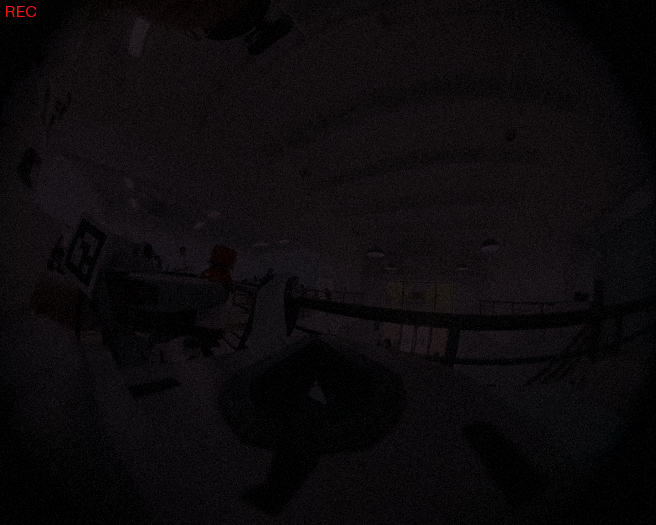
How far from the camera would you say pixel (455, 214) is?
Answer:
357 centimetres
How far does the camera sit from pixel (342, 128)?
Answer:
199 centimetres
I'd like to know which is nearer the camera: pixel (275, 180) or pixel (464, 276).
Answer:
Pixel (275, 180)
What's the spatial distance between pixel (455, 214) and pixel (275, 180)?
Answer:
501 centimetres
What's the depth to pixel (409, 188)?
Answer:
341 centimetres
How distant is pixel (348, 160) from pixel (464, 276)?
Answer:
582 centimetres
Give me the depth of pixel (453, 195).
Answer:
319 centimetres
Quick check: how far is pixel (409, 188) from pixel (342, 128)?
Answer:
241 centimetres
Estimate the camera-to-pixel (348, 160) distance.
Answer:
298 centimetres
